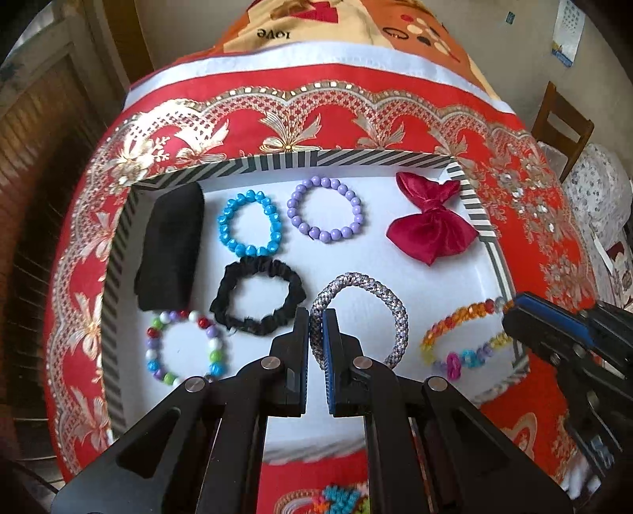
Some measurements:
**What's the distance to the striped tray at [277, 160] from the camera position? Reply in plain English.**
Relative to the camera, the striped tray at [277, 160] sits at a depth of 19.8 centimetres.

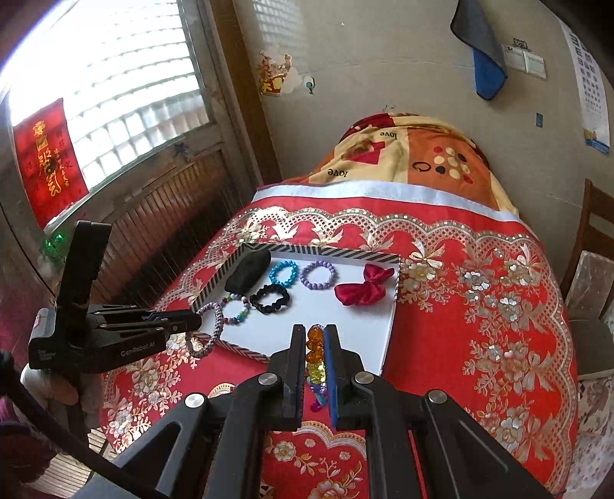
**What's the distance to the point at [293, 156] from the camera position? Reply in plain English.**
Relative to the camera, the point at [293, 156] sits at a depth of 87.9 centimetres.

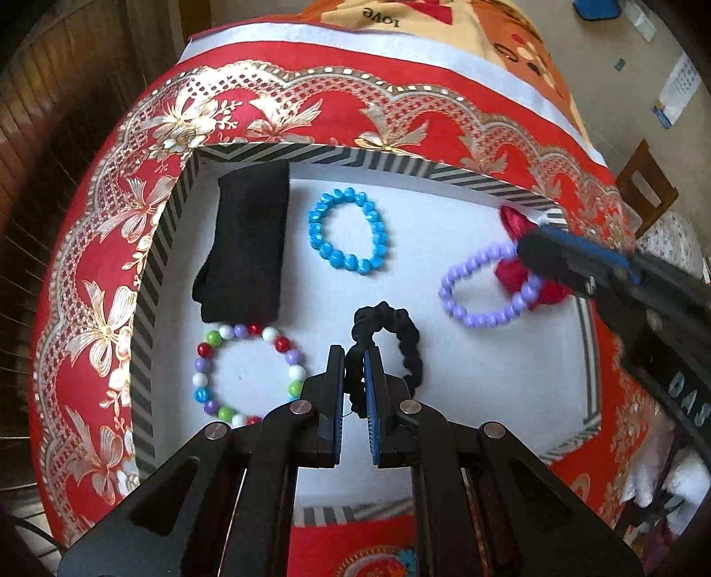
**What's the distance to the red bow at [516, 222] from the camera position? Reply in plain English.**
Relative to the camera, the red bow at [516, 222] sits at a depth of 21.4 centimetres.

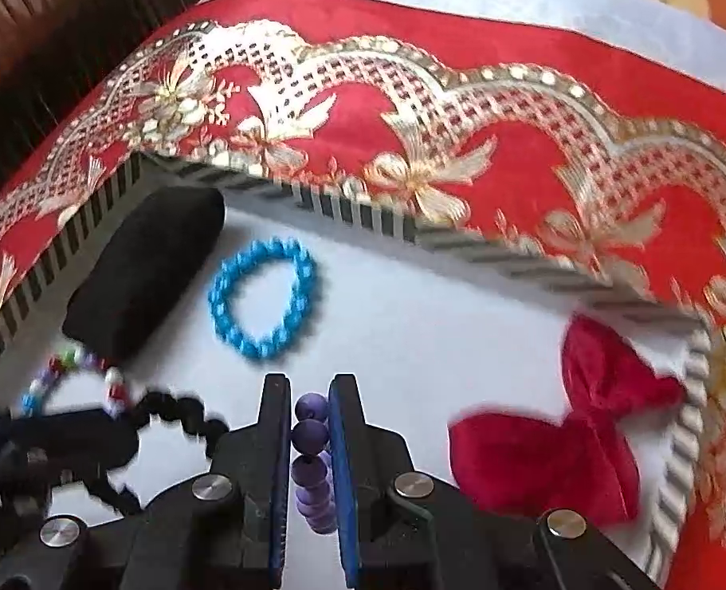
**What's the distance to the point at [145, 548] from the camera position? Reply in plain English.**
Relative to the camera, the point at [145, 548] sits at a depth of 6.1 centimetres.

